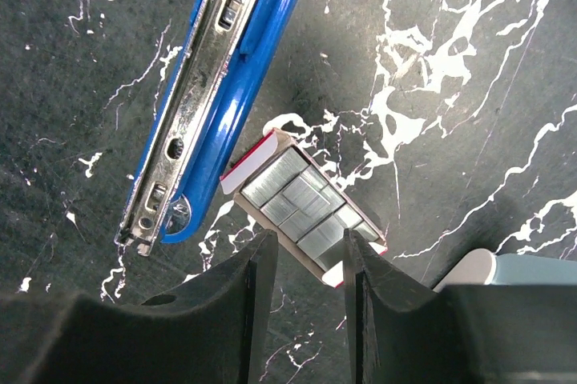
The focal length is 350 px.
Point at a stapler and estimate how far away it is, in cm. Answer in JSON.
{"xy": [236, 28], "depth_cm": 12.0}
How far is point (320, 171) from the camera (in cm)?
16.6
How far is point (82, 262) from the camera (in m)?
0.192
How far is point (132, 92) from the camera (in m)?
0.157
